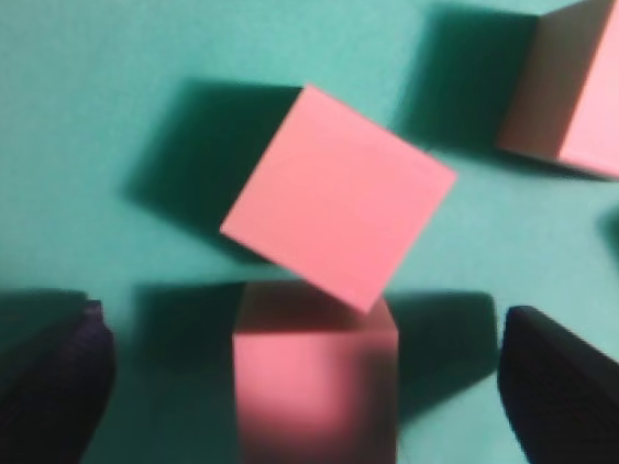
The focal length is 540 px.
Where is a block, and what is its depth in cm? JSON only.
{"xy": [316, 376], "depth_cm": 9.9}
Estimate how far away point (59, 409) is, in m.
0.096
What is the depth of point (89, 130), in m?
0.121
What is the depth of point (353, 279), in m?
0.097
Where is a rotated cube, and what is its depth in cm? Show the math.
Pixel: (336, 195)
Edge pixels: (262, 156), (412, 245)
Size in pixels = √((412 − 262)² + (245 − 156)²) = 174 px
Real size ≈ 3.1 cm
Distance from the camera = focal length × real size ÷ size in pixels = 540 × 3.1 ÷ 174 = 9.6 cm
